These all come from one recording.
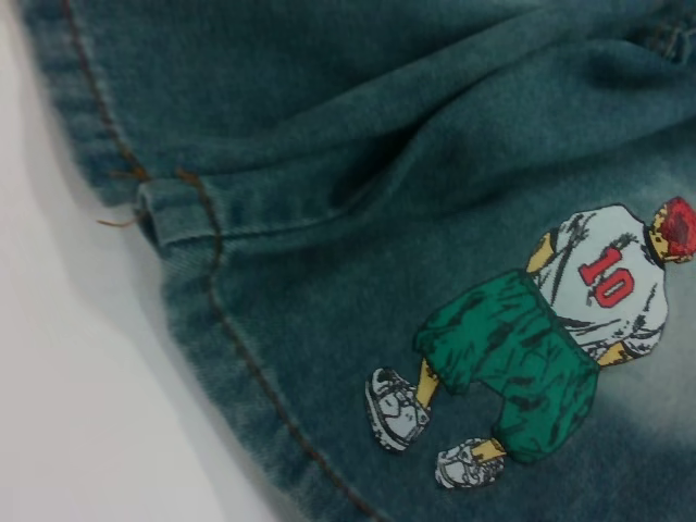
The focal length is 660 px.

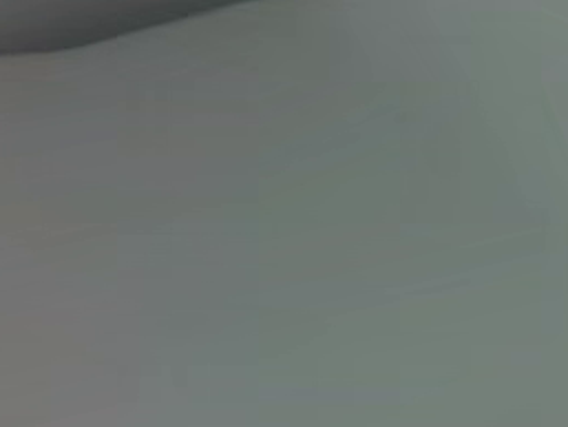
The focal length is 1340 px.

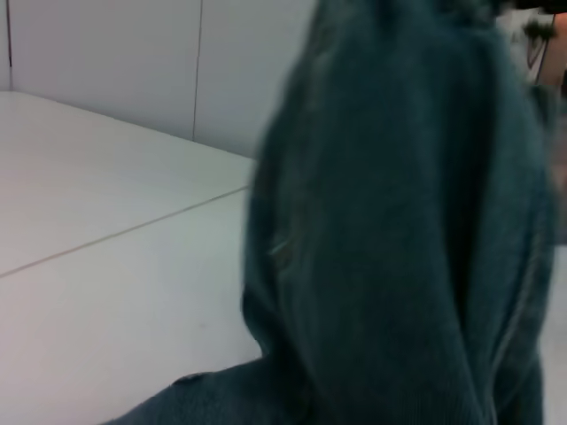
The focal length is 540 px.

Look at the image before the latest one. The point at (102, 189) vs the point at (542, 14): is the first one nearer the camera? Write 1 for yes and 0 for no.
1

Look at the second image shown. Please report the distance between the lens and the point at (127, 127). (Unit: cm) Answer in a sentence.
That's 74.3 centimetres.

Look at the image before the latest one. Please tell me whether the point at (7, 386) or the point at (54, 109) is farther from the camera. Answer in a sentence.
The point at (54, 109) is farther.

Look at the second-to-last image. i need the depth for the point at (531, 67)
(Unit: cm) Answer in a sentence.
That's 73.1 centimetres.

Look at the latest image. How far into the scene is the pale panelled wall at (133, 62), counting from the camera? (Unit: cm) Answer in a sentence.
The depth is 88.7 centimetres.

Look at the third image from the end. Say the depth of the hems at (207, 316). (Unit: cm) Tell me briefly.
19.7 centimetres.

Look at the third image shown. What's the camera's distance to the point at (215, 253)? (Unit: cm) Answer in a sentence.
It's roughly 47.6 centimetres from the lens.

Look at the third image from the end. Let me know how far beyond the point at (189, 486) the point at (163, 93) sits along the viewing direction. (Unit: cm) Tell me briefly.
Looks like 3.3 centimetres.

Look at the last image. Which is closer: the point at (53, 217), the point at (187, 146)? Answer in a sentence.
The point at (53, 217) is the nearer one.

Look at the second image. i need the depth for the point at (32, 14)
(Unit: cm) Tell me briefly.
Approximately 83.6 centimetres.

